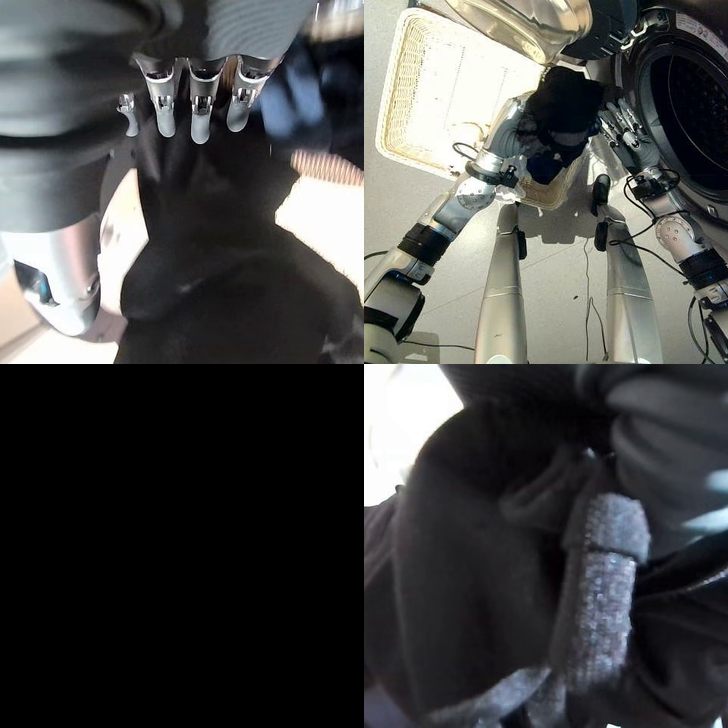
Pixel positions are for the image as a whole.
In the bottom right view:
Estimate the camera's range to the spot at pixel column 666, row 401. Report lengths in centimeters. 5.6 cm
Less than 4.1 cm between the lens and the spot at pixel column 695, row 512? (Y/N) N
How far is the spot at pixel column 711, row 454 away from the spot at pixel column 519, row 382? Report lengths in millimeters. 63 mm
